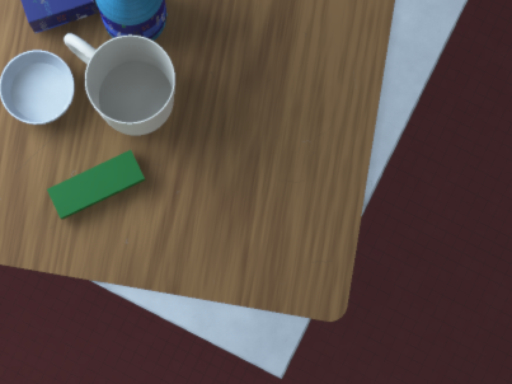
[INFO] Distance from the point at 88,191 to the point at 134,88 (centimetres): 10.9
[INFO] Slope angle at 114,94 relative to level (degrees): 0
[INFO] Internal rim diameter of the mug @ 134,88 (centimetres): 7.7
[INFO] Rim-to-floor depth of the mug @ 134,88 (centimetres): 8.8
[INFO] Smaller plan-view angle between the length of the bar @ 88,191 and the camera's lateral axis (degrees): 26
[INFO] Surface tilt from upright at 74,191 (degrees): 90
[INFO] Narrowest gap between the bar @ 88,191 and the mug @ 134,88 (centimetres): 1.5
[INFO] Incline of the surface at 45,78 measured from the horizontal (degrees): 0
